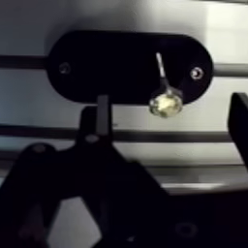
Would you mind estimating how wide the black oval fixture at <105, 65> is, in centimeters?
It measures about 4.4 cm.

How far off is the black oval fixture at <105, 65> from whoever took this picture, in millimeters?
Looks like 226 mm.

